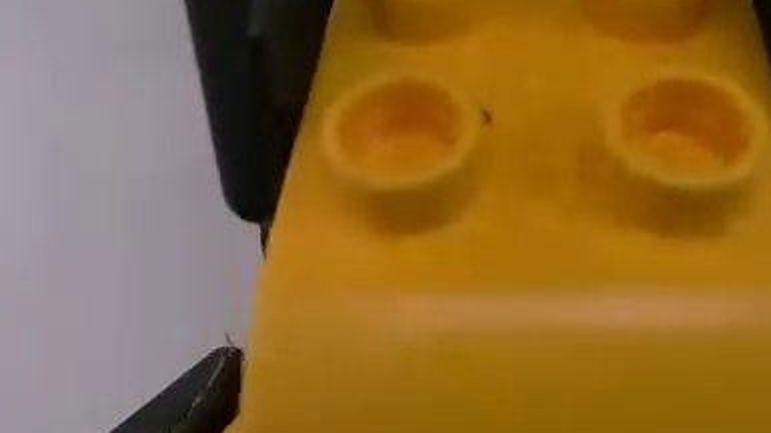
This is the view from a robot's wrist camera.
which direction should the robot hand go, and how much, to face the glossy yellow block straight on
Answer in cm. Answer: 0.3 cm right; 4.2 cm up.
